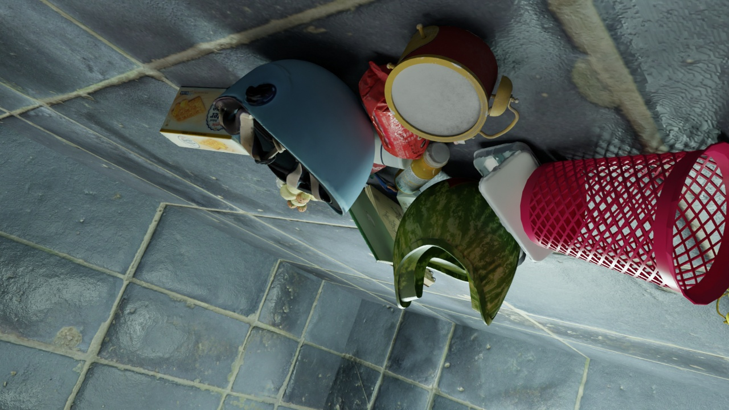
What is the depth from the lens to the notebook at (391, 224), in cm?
116.6
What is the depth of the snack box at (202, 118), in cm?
97.6
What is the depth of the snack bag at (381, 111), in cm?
72.6
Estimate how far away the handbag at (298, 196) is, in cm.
113.2
